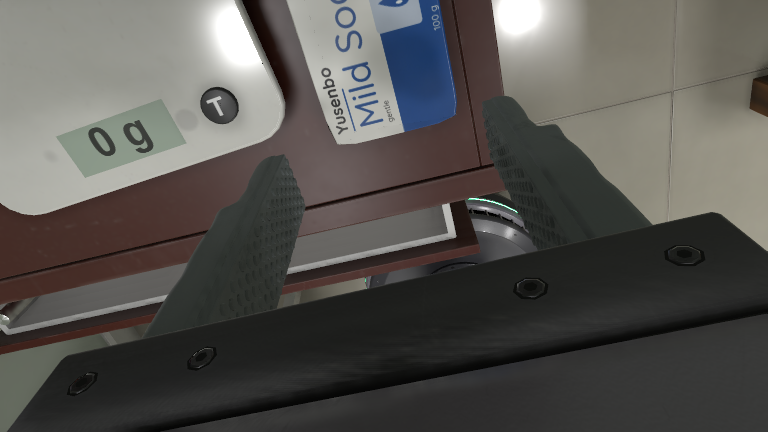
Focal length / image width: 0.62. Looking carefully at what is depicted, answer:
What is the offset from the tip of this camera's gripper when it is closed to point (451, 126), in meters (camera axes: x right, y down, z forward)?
(0.034, -0.025, 0.074)

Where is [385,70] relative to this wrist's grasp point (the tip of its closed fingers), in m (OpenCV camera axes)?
(-0.001, -0.041, 0.026)

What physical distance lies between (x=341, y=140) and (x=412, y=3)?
0.067 meters

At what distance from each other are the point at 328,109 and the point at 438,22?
0.060 metres

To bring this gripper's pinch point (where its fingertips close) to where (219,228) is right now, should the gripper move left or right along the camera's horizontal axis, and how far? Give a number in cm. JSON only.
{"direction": "left", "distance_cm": 4.9}

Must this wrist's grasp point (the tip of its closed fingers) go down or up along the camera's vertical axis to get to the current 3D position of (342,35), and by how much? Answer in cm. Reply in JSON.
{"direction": "up", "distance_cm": 5.3}

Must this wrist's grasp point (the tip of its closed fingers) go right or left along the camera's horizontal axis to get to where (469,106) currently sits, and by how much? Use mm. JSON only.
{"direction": "right", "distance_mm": 43}

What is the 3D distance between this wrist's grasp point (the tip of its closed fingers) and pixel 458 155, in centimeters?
9.2

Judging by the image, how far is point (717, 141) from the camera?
1178 mm

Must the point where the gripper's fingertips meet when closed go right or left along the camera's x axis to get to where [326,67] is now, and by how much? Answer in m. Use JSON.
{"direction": "left", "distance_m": 0.027}

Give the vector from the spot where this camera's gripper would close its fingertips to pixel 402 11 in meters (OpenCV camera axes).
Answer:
(0.006, -0.061, 0.014)

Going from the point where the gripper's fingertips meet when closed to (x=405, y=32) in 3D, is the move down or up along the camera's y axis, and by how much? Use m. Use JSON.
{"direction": "up", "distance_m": 0.054}

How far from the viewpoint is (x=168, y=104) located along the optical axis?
0.233 meters

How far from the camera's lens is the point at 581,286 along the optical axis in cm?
6.6

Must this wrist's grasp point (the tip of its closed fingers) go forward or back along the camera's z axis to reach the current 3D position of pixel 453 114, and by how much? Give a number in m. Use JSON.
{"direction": "forward", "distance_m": 0.036}

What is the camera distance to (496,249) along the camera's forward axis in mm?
1008

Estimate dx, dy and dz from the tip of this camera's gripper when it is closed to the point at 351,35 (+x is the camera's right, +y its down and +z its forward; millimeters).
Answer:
(-15, -53, 19)

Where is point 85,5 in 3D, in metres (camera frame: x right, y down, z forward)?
(-0.130, -0.092, 0.211)

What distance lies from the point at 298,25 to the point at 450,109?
2.95 inches

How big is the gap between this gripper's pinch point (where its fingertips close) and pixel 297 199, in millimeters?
38
